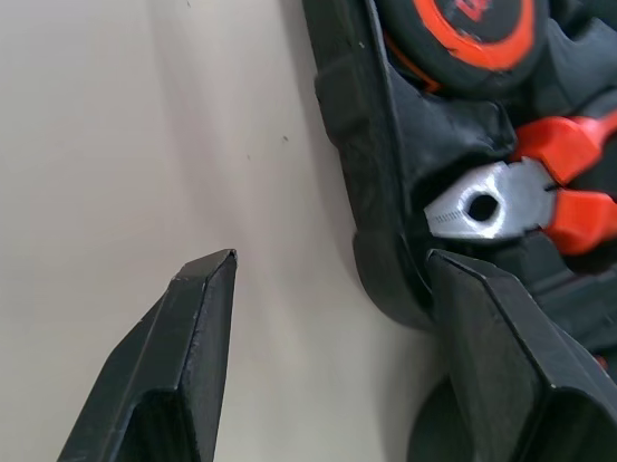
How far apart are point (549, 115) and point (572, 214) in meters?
0.031

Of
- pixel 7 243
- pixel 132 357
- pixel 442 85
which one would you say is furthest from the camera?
pixel 442 85

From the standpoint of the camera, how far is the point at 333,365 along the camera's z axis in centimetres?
12.3

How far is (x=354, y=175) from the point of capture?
114mm

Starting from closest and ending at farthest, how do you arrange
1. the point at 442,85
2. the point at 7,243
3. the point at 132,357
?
the point at 132,357 < the point at 7,243 < the point at 442,85

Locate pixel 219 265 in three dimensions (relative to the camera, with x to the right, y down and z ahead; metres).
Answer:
(-0.018, 0.007, 0.089)

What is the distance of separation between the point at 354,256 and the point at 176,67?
69 mm

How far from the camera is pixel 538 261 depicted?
0.120 m

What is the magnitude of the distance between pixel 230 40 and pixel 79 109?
0.044 meters

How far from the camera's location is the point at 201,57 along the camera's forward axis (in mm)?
116

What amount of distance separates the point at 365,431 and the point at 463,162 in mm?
80

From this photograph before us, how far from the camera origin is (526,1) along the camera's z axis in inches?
4.90

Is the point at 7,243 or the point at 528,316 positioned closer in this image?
the point at 528,316

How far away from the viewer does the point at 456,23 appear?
0.375 ft

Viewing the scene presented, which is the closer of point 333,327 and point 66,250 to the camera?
point 66,250

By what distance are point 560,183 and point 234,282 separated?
0.314ft

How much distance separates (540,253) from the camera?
0.121 m

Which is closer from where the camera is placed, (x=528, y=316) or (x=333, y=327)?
(x=528, y=316)

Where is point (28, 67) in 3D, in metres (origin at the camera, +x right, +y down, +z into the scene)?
(-0.064, -0.037, 0.098)

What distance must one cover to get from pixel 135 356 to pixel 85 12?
8.7 cm

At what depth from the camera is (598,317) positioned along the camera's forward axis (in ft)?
0.407

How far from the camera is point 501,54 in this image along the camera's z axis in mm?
120

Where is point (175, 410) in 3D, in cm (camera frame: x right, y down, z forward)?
(-1.9, 2.5, 6.0)
